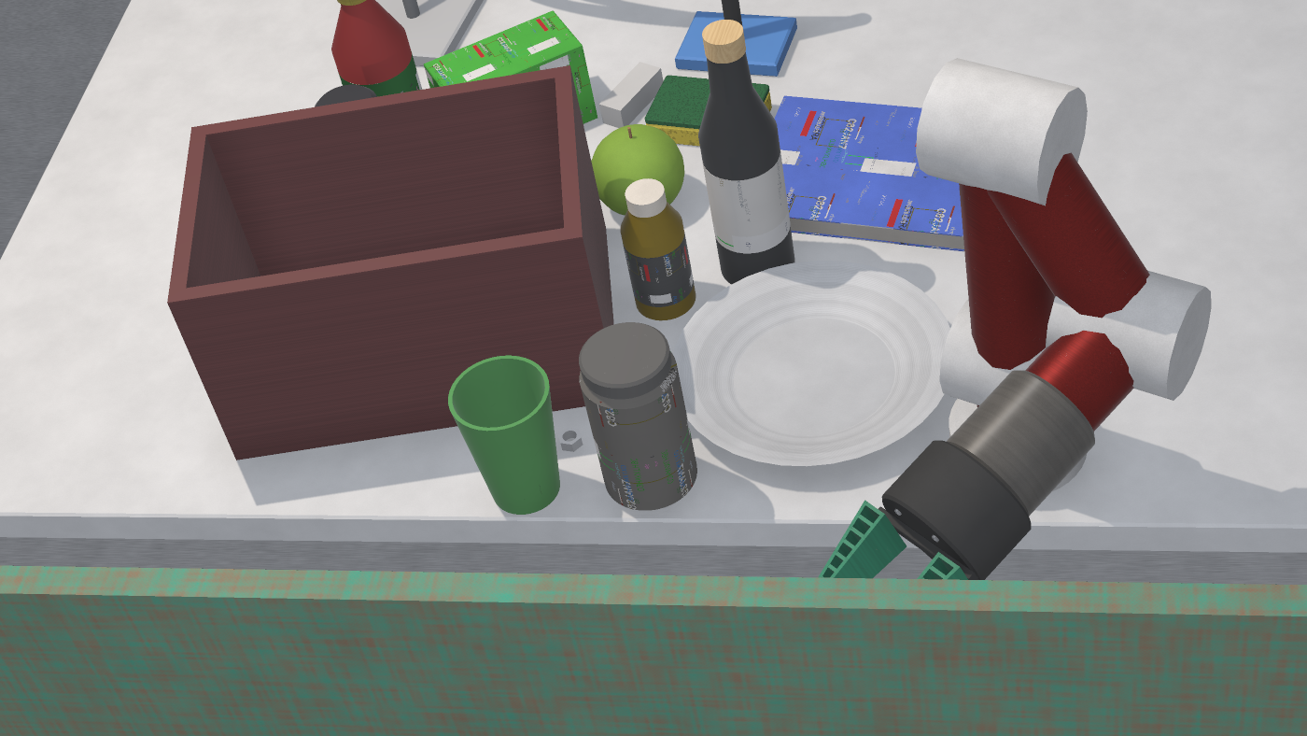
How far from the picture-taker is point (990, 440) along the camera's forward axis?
1254 mm

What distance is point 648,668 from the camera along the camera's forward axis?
114.6cm

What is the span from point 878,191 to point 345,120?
1.407 ft

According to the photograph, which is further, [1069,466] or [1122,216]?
[1122,216]

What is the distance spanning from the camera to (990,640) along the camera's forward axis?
108.6 cm

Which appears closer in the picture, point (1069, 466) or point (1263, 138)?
point (1069, 466)

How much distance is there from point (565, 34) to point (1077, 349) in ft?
2.179

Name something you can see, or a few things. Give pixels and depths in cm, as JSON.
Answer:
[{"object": "plate", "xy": [812, 362], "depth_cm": 156.6}, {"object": "jar", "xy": [638, 416], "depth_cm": 141.4}]

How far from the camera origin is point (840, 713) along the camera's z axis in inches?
45.39

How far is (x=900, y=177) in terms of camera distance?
5.506ft

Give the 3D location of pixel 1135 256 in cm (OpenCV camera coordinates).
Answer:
(29.8, -6.9, 127.7)

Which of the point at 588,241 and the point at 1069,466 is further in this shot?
the point at 588,241

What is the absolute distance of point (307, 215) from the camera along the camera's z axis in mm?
1665

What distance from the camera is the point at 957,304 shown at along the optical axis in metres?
1.593

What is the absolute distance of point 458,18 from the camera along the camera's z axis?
6.324 feet

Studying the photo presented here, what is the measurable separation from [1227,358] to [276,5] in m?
0.996

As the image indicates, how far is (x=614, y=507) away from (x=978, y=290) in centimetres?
32.5

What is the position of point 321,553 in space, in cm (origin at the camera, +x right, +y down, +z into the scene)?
(-39.0, 21.8, 242.8)
